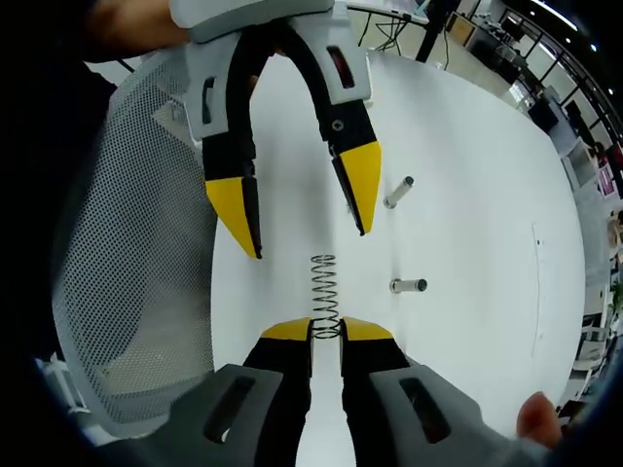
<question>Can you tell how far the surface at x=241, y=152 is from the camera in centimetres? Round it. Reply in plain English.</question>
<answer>As far as I can tell, the surface at x=241, y=152 is 9 centimetres from the camera.</answer>
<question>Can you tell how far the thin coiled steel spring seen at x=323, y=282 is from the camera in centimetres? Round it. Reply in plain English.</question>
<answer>As far as I can tell, the thin coiled steel spring seen at x=323, y=282 is 21 centimetres from the camera.</answer>
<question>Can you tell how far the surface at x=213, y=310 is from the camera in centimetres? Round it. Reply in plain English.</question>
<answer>As far as I can tell, the surface at x=213, y=310 is 20 centimetres from the camera.</answer>
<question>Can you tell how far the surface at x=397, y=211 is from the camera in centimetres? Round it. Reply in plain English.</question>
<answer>As far as I can tell, the surface at x=397, y=211 is 24 centimetres from the camera.</answer>
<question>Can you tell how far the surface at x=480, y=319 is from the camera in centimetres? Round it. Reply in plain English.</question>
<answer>As far as I can tell, the surface at x=480, y=319 is 21 centimetres from the camera.</answer>
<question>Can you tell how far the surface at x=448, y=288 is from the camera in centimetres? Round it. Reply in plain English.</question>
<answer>As far as I can tell, the surface at x=448, y=288 is 22 centimetres from the camera.</answer>
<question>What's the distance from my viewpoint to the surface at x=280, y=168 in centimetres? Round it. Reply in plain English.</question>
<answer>The surface at x=280, y=168 sits 25 centimetres from the camera.</answer>
